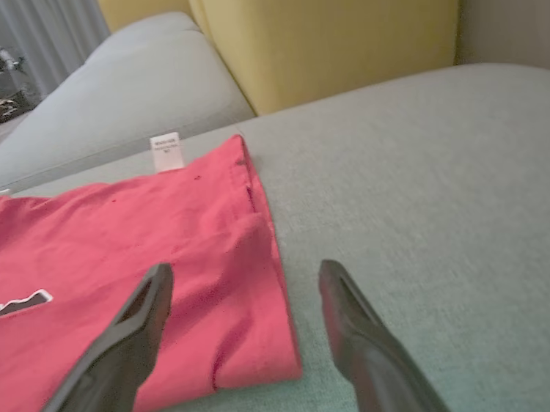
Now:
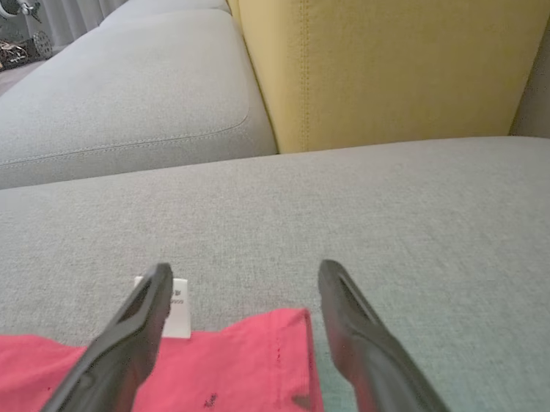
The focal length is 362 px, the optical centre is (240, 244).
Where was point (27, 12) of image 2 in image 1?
[12, 67]
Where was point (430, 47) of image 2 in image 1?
[366, 12]
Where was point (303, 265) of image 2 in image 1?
[284, 161]
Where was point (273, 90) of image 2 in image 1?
[248, 76]
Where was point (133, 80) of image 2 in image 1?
[129, 92]
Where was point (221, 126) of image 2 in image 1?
[210, 113]
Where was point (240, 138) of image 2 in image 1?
[228, 120]
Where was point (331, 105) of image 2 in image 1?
[297, 74]
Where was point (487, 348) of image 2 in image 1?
[412, 173]
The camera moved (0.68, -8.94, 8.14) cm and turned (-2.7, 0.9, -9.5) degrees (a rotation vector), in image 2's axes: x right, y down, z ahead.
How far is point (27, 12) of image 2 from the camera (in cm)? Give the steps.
Same point in image 1: (12, 67)
Lens distortion: too large to triangulate
Estimated depth ~ 268.0 cm
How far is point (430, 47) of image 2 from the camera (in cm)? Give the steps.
Same point in image 1: (366, 12)
Lens distortion: small
Without the rotation = (366, 12) rotated by (2.7, -0.9, 9.5) degrees = (402, 13)
Disparity in y = 13 - 47 = -34 px
Pixels from centre = 13 - 244 = -231 px
Depth = (focal length * move down - pixels from centre * move ahead) / disparity = (362 * (-8.94) - (-231) * 8.14) / (-34) = (-3236.28 - (-1880.34)) / (-34) = -1355.94 / (-34) = 39.9 cm
